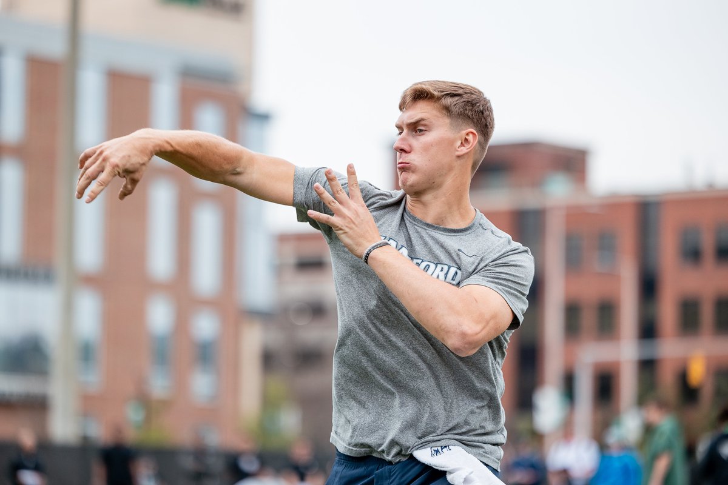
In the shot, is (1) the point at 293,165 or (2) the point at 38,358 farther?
(2) the point at 38,358

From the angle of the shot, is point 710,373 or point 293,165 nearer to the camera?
point 293,165

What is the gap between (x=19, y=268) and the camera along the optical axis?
5425 centimetres

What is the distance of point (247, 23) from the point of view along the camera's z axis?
2790 inches

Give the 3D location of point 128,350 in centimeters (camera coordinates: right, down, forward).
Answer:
(-1107, 507, 5850)

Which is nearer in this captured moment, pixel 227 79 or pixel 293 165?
pixel 293 165

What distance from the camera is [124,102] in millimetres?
57938

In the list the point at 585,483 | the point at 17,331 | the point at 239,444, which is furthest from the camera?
the point at 17,331

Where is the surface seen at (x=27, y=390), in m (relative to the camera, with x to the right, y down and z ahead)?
(-14.35, 6.30, 53.00)

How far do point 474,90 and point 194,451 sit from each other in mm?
22862

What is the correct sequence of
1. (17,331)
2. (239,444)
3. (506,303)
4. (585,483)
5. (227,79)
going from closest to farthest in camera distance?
(506,303) → (585,483) → (239,444) → (17,331) → (227,79)

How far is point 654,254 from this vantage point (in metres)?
73.4

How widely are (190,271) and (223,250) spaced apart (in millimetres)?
2283

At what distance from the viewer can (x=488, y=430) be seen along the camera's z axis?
4.09m

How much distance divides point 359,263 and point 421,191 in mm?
335

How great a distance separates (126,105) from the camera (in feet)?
190

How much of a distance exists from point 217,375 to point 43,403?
1093 centimetres

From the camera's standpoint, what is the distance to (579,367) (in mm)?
65375

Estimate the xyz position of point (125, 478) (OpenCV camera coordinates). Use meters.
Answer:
(-4.06, 4.01, 21.14)

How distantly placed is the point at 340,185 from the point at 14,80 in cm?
5379

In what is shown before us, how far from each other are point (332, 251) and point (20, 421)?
51.6 m

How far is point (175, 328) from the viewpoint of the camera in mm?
61000

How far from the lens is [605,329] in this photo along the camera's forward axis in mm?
73375
